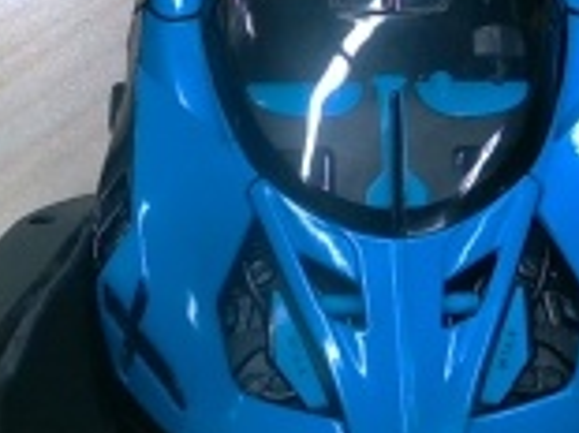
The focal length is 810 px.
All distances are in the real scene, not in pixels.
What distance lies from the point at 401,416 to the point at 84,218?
0.130 ft

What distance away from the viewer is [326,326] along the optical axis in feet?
0.243

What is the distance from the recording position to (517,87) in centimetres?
8.0

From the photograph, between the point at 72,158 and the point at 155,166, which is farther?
the point at 72,158

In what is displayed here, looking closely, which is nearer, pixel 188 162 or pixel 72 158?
pixel 188 162

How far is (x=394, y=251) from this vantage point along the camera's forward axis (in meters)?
0.075

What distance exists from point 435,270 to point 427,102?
0.017 metres

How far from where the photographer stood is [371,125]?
3.09 inches

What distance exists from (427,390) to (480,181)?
0.020m

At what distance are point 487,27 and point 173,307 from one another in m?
0.042

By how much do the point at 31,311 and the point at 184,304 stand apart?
0.55 inches

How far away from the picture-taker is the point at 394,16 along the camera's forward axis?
0.267 feet

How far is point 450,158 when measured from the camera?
7.8 cm

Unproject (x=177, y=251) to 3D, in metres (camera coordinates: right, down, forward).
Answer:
(-0.011, 0.003, 0.079)

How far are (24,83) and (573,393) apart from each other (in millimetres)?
95

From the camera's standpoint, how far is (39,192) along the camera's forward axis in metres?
0.119

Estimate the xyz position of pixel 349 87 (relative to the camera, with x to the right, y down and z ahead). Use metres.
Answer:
(0.006, -0.013, 0.080)

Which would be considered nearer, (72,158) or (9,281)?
(9,281)

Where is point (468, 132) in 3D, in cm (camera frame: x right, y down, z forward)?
(1.7, -0.8, 7.8)

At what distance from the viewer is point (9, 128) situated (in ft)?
0.408

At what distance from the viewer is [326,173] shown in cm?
7.8
